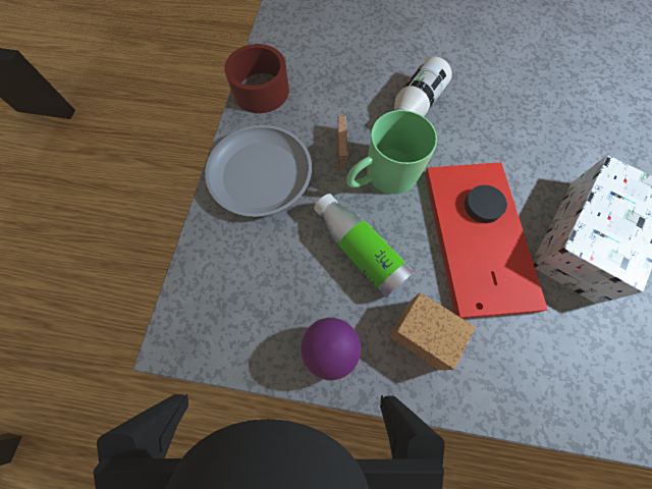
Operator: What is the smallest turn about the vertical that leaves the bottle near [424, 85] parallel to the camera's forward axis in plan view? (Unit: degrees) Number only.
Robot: 35
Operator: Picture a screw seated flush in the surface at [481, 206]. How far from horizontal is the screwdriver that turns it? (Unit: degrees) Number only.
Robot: 90
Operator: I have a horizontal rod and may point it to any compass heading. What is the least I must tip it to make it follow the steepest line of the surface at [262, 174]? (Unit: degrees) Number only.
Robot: 0
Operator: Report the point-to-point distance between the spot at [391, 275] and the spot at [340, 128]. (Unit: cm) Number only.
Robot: 23
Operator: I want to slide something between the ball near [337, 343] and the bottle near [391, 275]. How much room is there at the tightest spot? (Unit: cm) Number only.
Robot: 6
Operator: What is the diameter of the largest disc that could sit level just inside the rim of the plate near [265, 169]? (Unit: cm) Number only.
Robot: 14
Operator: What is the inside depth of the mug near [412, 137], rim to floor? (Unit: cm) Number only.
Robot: 8
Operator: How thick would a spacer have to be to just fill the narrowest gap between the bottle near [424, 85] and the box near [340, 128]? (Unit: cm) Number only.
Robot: 6
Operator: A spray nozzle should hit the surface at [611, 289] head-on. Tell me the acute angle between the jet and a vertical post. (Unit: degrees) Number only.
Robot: 90
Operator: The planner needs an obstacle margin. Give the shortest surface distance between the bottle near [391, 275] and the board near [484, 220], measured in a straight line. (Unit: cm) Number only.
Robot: 5
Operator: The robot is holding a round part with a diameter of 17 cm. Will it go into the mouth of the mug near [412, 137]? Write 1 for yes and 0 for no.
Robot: 0
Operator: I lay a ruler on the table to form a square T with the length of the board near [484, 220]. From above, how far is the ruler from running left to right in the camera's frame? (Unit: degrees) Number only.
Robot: 4
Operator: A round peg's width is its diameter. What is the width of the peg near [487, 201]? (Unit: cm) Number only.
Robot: 5
